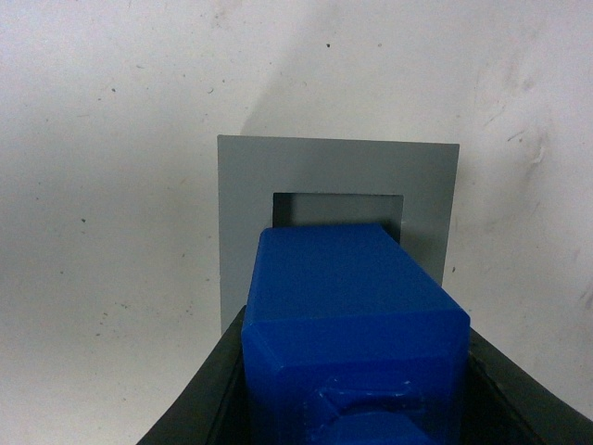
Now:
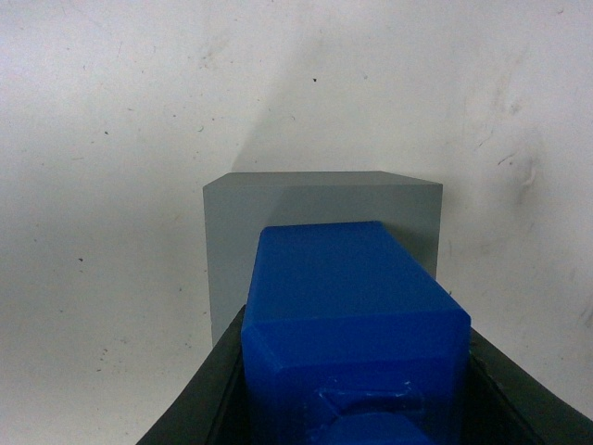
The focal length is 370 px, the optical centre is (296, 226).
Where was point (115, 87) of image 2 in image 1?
[124, 43]
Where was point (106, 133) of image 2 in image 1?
[113, 90]
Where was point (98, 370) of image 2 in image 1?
[97, 334]
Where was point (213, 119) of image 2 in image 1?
[224, 80]
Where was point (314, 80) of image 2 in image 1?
[328, 45]
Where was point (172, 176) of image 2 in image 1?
[180, 138]
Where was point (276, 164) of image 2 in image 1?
[286, 130]
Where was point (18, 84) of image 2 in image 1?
[23, 34]
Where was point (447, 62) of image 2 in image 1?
[463, 33]
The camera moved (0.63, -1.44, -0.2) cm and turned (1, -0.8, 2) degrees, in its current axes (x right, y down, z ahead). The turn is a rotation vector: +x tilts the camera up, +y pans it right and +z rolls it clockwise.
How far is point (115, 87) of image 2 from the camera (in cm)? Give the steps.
In image 1: (124, 43)
Lens distortion: small
Without the rotation = (124, 43) rotated by (-1, 0.8, -2) degrees = (126, 58)
Parallax in y = 58 - 87 = -29 px
Pixels from centre = 58 - 226 = -168 px
Depth = (focal length * move down - pixels from centre * move ahead) / parallax = (370 * (-1.44) - (-168) * (-0.2)) / (-29) = (-532.8 - 33.6) / (-29) = -566.4 / (-29) = 19.5 cm
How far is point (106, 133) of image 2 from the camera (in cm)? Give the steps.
In image 1: (113, 90)
Lens distortion: small
Without the rotation = (113, 90) rotated by (-1, 0.8, -2) degrees = (116, 104)
Parallax in y = 104 - 133 = -29 px
Pixels from centre = 104 - 226 = -122 px
Depth = (focal length * move down - pixels from centre * move ahead) / parallax = (370 * (-1.44) - (-122) * (-0.2)) / (-29) = (-532.8 - 24.4) / (-29) = -557.2 / (-29) = 19.2 cm
